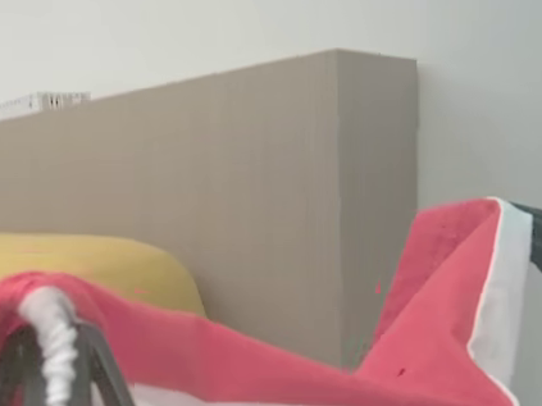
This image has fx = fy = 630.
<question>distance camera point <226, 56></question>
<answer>120.4 centimetres, roughly.</answer>
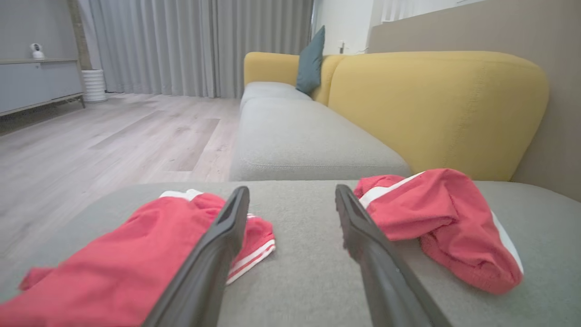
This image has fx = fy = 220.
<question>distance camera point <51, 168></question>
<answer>112.6 centimetres, roughly.</answer>
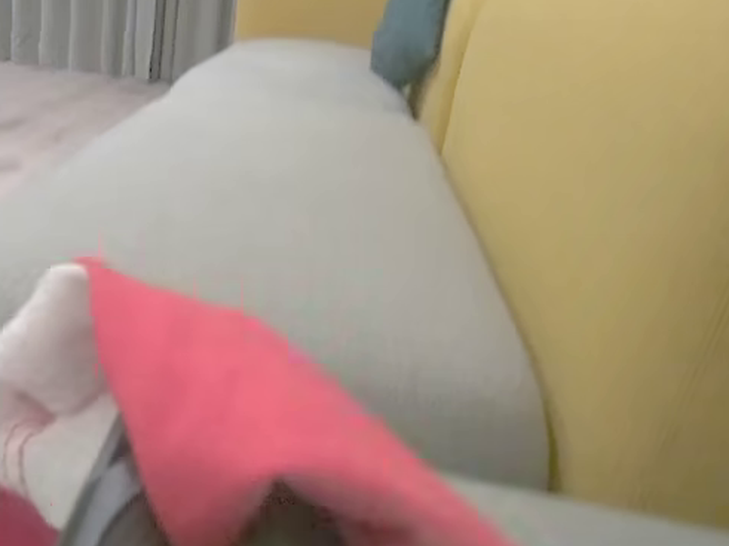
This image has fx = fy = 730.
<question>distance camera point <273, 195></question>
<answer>82.2 centimetres, roughly.</answer>
